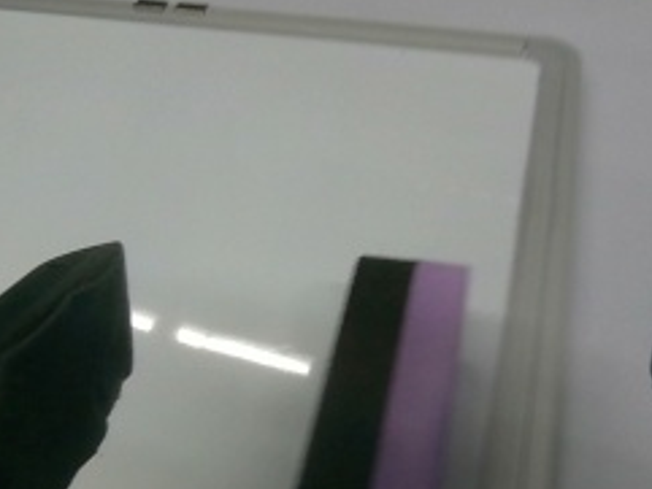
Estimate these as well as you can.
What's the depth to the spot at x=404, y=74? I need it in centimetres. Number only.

27.0

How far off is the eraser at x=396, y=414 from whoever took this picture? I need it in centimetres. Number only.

12.6

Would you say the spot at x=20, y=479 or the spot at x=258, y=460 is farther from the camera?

spot at x=258, y=460

